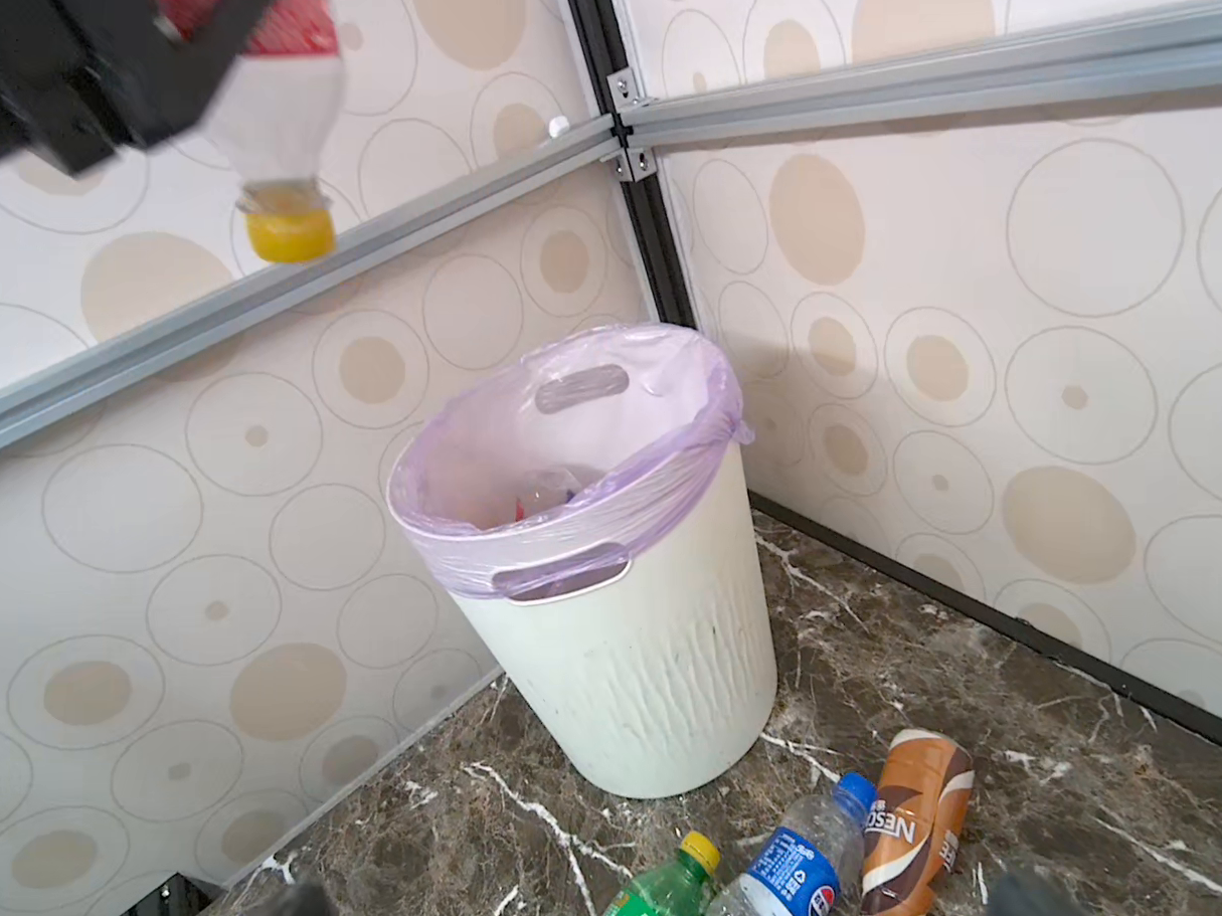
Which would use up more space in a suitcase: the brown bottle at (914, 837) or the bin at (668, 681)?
the bin
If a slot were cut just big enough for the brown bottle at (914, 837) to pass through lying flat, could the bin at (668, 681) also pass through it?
no
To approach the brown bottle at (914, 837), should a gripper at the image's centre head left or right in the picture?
right
